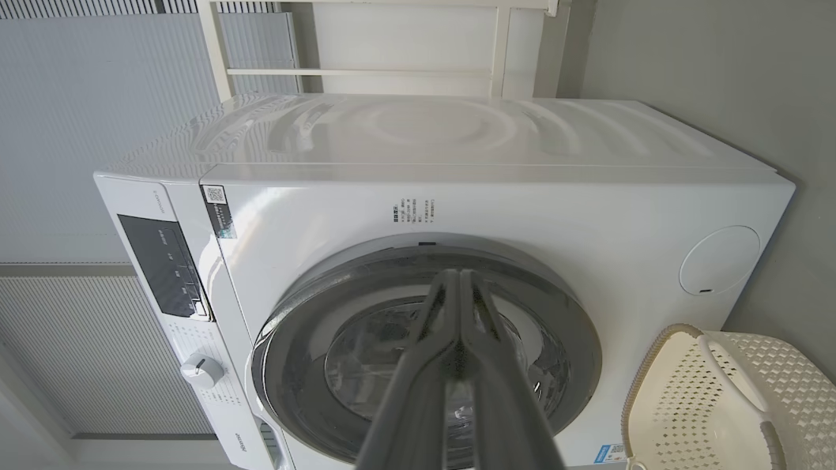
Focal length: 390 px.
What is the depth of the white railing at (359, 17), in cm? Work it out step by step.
True size ~ 77.3 cm
Edge pixels: (200, 17), (510, 17)
Size in the image = 510 - 200 = 310 px
Depth = focal length * true size / size in the image = 390 * 77.3 / 310 = 97.2 cm
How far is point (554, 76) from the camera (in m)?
1.07
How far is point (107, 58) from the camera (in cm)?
103.4
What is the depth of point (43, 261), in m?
1.31
